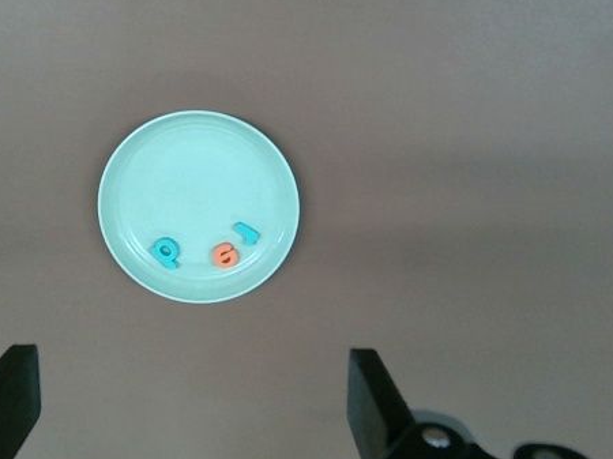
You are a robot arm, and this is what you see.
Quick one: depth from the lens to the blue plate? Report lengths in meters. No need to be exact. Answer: Looks like 0.54 meters.
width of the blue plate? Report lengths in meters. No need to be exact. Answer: 0.20 meters or so.
